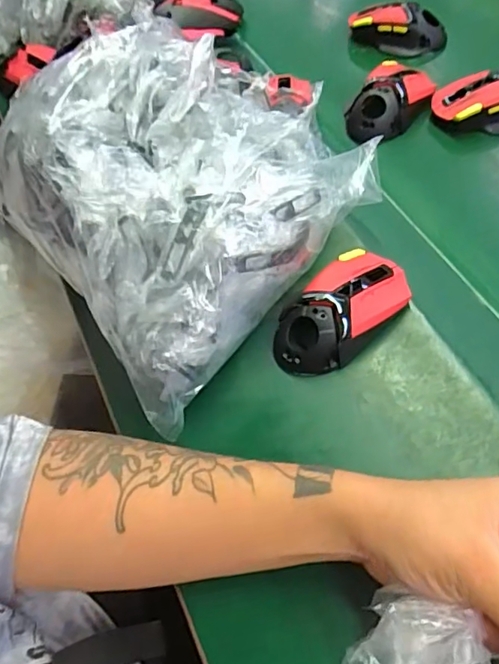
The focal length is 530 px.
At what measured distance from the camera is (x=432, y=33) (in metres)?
0.58

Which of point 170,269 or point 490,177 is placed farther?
point 490,177

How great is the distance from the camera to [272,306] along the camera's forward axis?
0.44m

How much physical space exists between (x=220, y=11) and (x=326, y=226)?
35.0 cm

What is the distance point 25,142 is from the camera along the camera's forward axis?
401 millimetres

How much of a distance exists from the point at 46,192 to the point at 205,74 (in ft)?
0.54

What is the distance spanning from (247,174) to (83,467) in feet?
0.72

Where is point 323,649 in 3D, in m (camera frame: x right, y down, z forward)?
(0.045, 0.188, 0.327)

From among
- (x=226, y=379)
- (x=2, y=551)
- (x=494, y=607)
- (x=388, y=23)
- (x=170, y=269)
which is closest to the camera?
(x=494, y=607)

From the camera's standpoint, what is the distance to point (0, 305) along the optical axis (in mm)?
744

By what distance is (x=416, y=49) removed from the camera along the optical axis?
0.59 meters

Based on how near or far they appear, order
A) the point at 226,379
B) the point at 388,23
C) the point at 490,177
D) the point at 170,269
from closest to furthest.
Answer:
the point at 170,269 → the point at 226,379 → the point at 490,177 → the point at 388,23

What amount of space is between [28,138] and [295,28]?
0.85 m

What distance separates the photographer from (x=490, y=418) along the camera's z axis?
1.216 feet

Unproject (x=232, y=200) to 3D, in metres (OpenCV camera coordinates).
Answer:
(-0.011, -0.092, 0.371)

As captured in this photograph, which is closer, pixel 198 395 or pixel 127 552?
pixel 127 552

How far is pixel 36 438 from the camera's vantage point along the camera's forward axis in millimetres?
348

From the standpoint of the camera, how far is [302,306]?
0.41 m

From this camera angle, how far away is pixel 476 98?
1.628ft

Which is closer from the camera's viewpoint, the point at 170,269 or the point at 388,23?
the point at 170,269

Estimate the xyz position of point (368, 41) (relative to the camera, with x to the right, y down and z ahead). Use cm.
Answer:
(14.1, -34.7, 60.5)

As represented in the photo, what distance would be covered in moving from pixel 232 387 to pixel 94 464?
11.5 centimetres

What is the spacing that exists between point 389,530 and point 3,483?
22.0 cm
